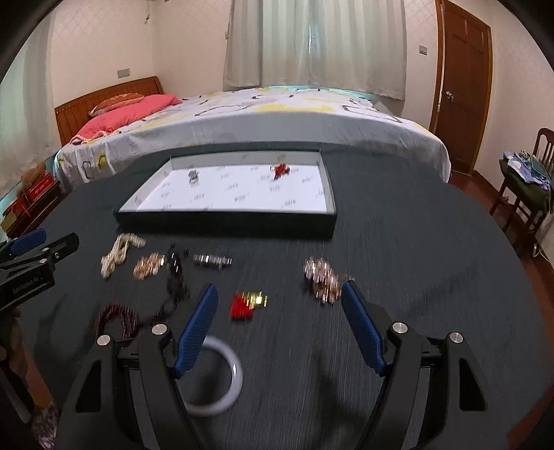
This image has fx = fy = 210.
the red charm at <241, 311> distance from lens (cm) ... 17.3
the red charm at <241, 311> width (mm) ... 19
